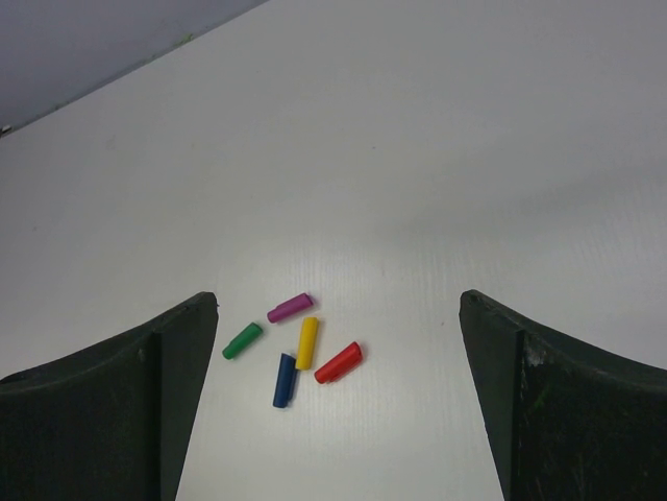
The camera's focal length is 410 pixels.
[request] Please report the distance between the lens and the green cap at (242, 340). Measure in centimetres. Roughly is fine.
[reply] About 35 centimetres.
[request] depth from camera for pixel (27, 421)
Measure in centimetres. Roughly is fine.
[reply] About 6 centimetres.
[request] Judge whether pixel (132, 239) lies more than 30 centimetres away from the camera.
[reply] Yes.
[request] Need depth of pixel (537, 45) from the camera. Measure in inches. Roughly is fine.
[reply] About 12 inches.
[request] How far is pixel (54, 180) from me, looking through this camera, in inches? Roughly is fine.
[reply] About 24 inches.
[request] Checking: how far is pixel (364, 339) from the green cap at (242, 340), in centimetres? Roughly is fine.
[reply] About 11 centimetres.
